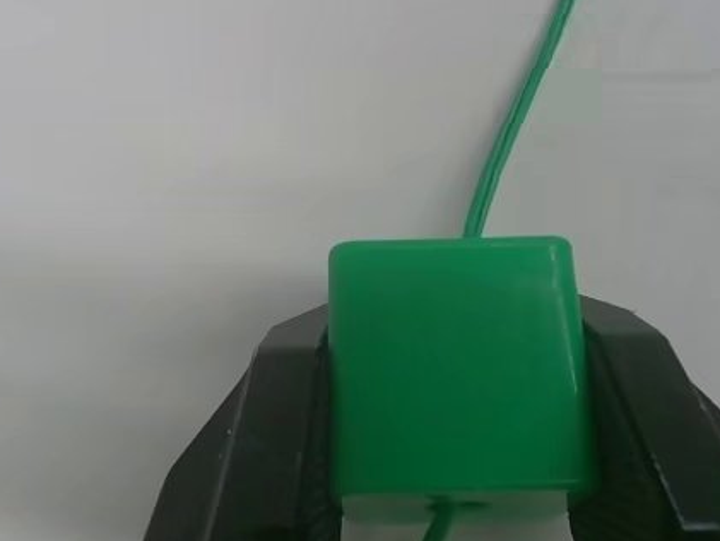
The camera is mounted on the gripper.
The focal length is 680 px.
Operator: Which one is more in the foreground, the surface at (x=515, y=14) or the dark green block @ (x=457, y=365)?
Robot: The dark green block @ (x=457, y=365).
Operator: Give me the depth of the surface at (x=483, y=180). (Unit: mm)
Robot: 114 mm.
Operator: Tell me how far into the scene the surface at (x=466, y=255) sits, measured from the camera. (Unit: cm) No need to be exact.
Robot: 8 cm.
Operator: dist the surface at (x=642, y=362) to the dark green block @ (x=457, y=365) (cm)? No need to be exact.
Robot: 2 cm.
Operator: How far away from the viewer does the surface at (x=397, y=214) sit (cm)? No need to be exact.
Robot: 11 cm.
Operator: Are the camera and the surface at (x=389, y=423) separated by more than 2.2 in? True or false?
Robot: True.
